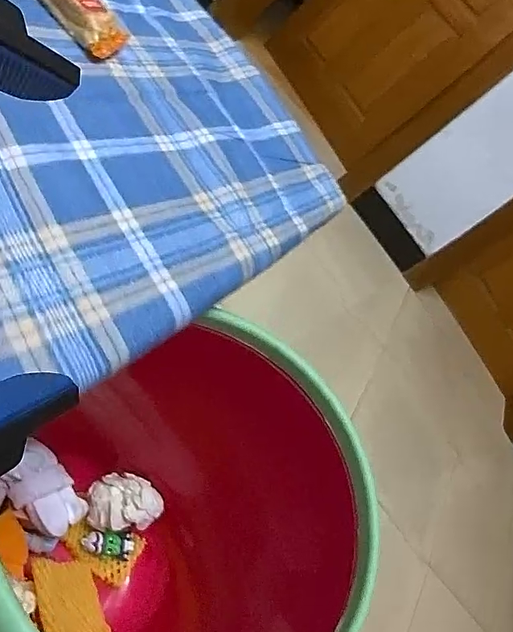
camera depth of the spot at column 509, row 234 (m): 1.76
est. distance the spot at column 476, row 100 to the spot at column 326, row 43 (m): 0.80
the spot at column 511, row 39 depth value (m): 1.43
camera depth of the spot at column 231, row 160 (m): 0.34
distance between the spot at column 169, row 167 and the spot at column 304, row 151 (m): 0.18
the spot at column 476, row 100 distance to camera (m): 1.52
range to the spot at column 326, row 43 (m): 1.97
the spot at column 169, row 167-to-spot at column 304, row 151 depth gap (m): 0.14
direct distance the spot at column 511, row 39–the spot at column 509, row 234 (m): 0.74
